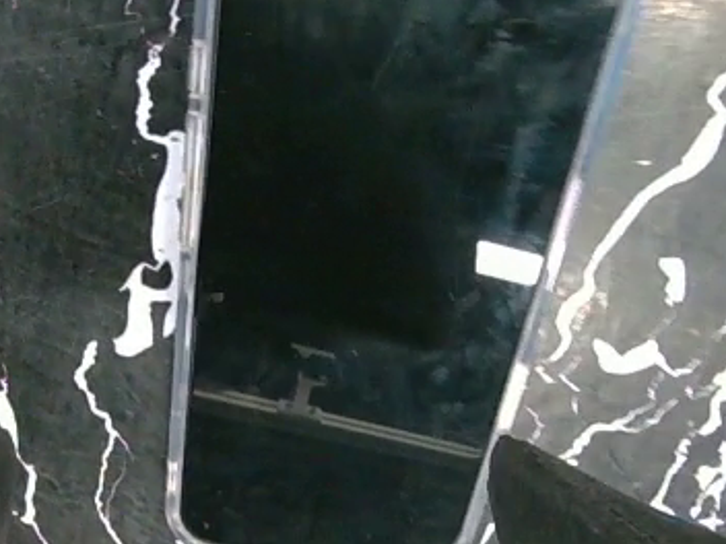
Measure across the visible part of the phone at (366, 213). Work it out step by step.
True size ~ 7.7 cm
Edge pixels: (185, 199), (563, 230)
Size in pixels = sqrt((563 - 185)**2 + (230 - 199)**2) = 379 px
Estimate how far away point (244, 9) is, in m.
0.14
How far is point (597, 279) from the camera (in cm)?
17.4
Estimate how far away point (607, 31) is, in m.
0.15
